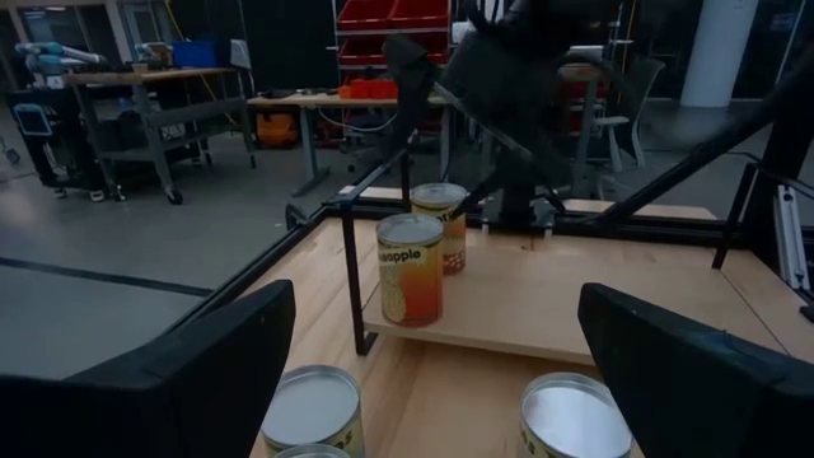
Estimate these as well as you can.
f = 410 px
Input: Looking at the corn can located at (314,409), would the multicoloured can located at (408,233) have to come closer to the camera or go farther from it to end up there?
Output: closer
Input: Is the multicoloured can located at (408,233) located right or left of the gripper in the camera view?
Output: left
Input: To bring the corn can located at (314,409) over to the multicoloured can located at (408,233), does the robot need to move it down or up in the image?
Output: up
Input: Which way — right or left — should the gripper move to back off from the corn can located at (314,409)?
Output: right
